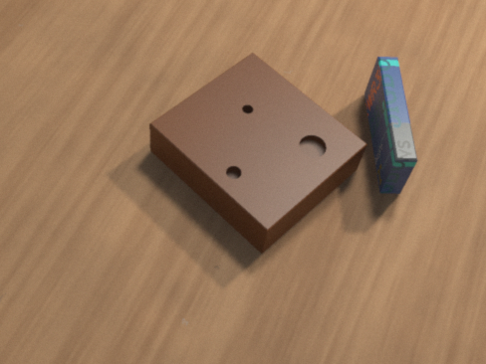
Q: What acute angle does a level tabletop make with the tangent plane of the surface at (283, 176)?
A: 0 deg
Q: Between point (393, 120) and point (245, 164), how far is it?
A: 7.4 centimetres
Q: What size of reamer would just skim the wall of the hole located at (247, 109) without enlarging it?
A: 0.6 centimetres
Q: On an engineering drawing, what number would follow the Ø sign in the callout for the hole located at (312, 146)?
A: 1.3 centimetres
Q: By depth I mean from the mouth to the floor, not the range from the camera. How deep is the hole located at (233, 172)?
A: 0.4 centimetres
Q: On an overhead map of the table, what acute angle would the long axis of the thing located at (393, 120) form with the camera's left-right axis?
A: 88 deg
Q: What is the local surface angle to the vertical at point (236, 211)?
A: 0 deg
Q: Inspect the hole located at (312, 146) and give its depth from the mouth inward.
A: 0.4 centimetres
